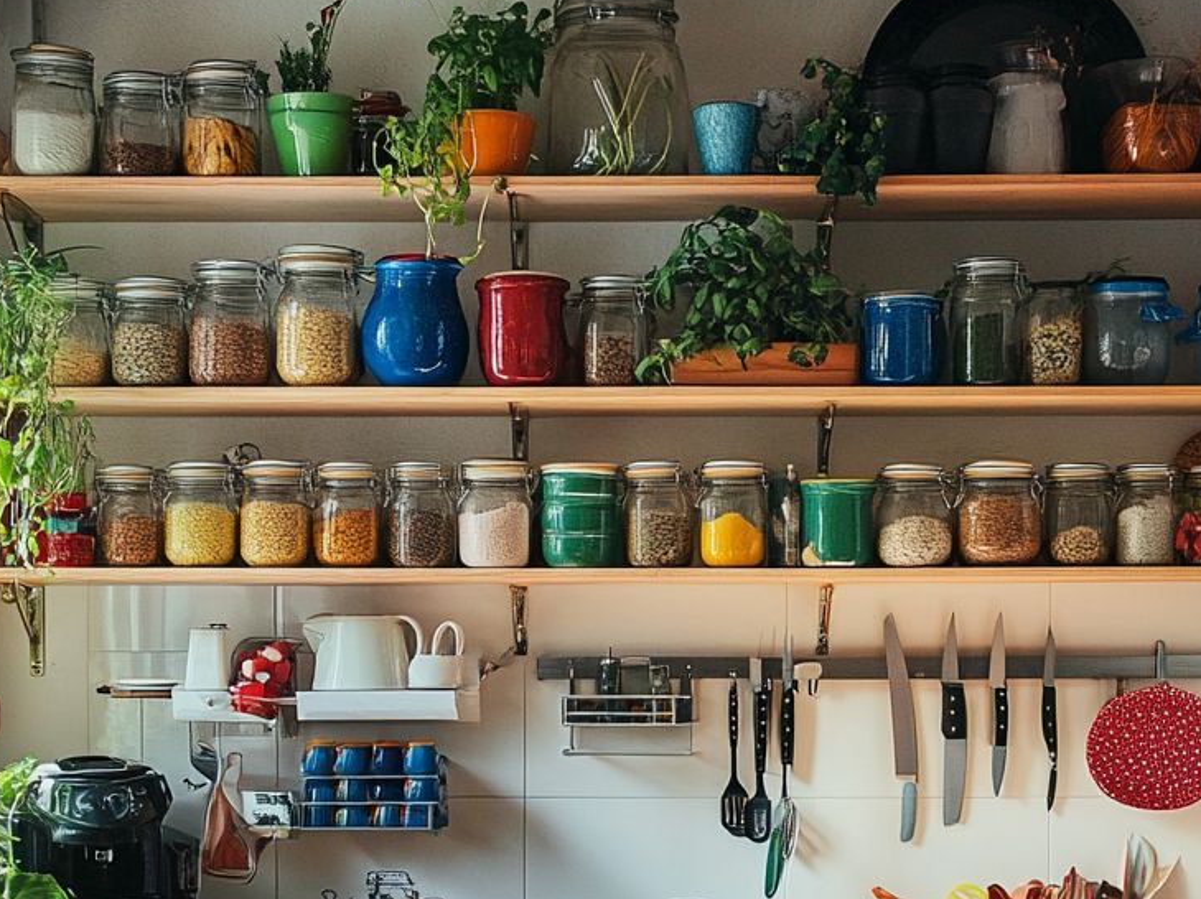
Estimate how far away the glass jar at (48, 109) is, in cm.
282.8
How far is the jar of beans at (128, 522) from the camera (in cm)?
284.6
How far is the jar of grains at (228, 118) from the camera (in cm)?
285.7
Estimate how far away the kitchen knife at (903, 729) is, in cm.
303.1
